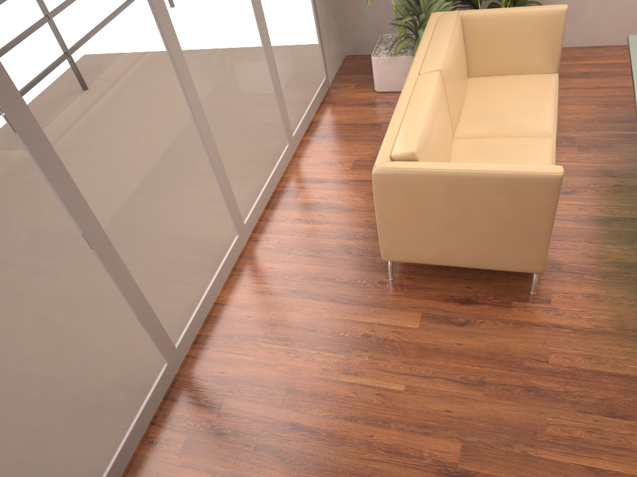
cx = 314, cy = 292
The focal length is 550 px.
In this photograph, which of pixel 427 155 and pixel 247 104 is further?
pixel 247 104

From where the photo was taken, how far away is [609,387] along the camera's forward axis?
2.54 metres

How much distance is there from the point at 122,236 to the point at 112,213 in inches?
5.0

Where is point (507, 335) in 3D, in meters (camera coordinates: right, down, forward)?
(0.99, 0.23, 2.83)

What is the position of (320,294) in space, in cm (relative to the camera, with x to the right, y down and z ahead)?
(4, 2, 326)

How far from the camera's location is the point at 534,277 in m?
2.90

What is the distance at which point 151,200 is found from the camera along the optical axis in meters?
2.68

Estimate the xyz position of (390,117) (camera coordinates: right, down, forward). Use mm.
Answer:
(612, -1410, 4425)

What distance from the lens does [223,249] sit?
340 centimetres

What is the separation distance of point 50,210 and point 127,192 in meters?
0.46

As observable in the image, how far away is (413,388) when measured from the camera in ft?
8.94

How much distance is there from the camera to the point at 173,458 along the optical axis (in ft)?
8.87

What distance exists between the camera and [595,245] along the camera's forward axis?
3134 mm

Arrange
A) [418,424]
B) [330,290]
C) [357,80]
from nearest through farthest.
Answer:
[418,424] → [330,290] → [357,80]

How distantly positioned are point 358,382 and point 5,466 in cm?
158

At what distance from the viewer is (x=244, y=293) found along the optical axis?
3.38m

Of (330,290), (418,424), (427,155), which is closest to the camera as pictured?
(418,424)

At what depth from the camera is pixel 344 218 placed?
369 centimetres

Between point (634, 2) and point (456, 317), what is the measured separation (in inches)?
127

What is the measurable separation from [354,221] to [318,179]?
58cm

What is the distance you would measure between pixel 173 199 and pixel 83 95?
74 centimetres

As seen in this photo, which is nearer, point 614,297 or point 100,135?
point 100,135

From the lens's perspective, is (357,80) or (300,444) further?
(357,80)
